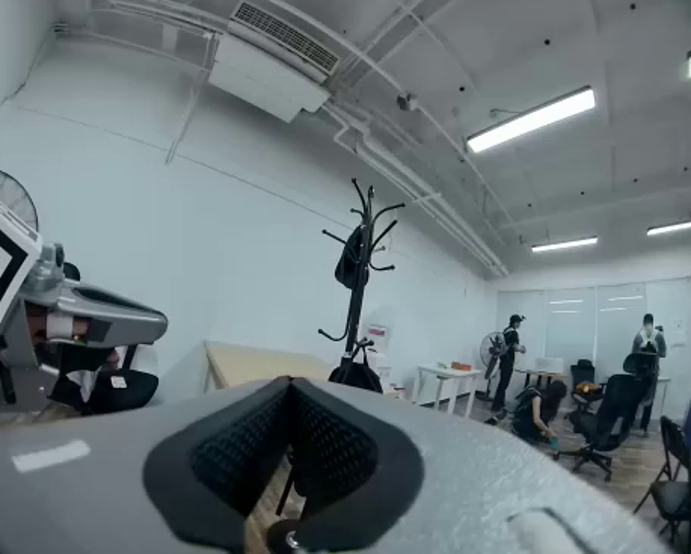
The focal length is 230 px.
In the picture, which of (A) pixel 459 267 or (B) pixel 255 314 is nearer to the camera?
(B) pixel 255 314

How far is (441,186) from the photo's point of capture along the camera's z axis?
314.0 cm

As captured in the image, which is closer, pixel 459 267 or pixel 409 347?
pixel 409 347

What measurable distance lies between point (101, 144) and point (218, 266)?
1394 millimetres

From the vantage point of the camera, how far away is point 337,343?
7.487ft

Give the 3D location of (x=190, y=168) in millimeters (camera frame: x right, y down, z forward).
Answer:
(-1194, -879, 1420)

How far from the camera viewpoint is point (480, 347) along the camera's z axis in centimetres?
449.9

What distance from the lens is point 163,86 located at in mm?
1196

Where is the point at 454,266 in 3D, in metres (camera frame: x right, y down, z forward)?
(1.906, -0.170, 3.945)

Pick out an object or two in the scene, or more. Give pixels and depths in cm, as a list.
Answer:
- bag [353,376]: 80.8 cm
- rack [362,266]: 95.5 cm

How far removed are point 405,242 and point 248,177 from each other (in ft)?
7.02

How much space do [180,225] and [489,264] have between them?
4.96 metres

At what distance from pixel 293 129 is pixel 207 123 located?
0.88 metres

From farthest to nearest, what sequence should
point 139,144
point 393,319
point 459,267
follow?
point 459,267 → point 393,319 → point 139,144

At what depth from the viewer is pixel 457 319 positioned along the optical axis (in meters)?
3.91

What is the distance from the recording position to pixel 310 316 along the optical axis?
2.08 m

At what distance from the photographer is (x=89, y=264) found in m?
0.93

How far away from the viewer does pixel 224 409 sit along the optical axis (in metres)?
0.07
